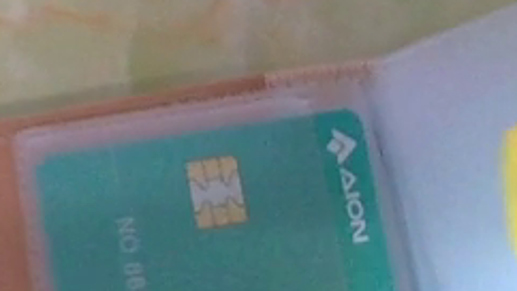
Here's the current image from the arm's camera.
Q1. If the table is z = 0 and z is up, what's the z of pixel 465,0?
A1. About 0.0 cm.

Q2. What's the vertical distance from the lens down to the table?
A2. About 14.1 cm.

